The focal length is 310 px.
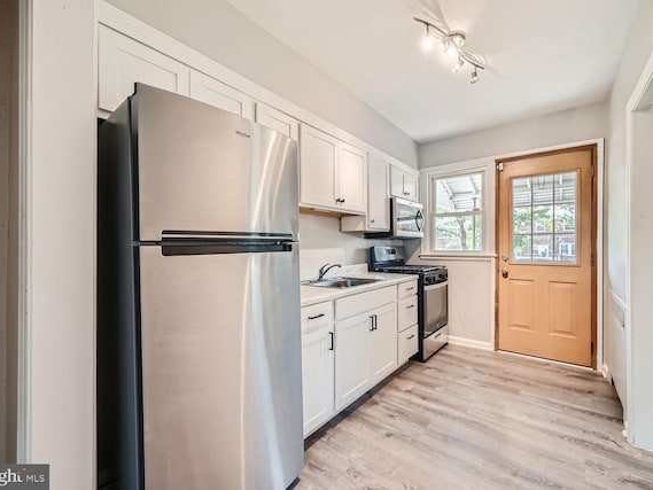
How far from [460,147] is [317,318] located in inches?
114

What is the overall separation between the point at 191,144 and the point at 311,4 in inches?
48.6

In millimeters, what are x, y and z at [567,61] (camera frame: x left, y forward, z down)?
(-1764, 2176, -1342)

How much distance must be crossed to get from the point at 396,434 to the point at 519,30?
8.64 feet

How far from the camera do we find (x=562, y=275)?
296 cm

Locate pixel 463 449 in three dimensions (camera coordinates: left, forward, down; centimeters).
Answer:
(-80, 175, 119)

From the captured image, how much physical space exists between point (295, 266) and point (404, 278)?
5.32 feet

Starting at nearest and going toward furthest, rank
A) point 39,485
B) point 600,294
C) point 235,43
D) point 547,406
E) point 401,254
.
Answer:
point 39,485, point 235,43, point 547,406, point 600,294, point 401,254

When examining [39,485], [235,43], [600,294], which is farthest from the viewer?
[600,294]

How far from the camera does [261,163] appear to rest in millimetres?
1308

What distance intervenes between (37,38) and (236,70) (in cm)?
91

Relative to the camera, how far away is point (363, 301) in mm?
2222

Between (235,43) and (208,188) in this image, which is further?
(235,43)

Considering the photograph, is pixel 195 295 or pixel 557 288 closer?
pixel 195 295

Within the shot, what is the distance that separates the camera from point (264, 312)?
131cm

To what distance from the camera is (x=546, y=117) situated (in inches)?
120

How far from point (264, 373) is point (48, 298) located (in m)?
0.80

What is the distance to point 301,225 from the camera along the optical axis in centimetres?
253

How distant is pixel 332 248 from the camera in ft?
9.45

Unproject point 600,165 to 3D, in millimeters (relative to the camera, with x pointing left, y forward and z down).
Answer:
(-2546, 2749, -734)

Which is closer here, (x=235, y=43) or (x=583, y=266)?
(x=235, y=43)

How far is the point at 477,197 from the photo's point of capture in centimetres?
347

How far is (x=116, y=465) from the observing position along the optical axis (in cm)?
116
